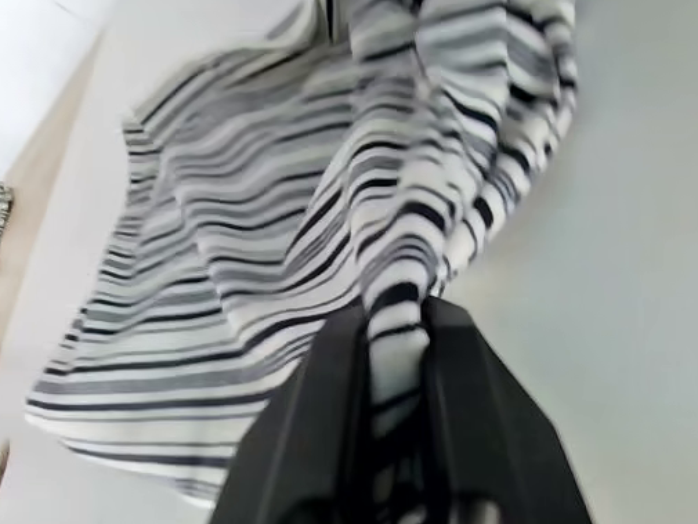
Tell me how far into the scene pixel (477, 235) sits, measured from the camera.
Approximately 11.1 cm.
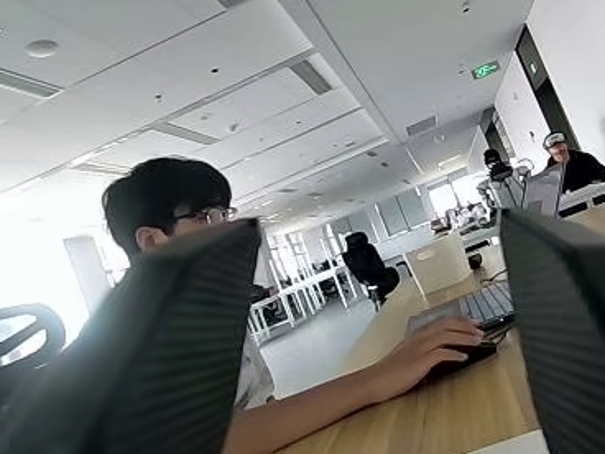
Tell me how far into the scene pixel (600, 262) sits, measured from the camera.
Approximately 6.4 cm.
